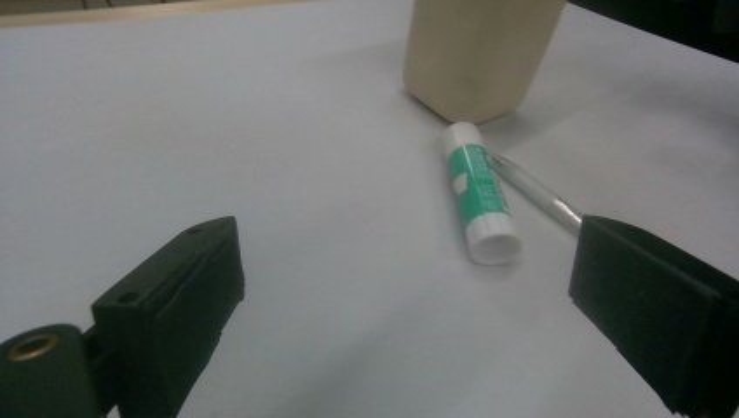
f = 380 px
Q: How far away does the glue stick sit from the point where this was shot? Roughly is fine.
A: 8 in
Q: What's the glue stick's width? Roughly is fine.
A: 1 in
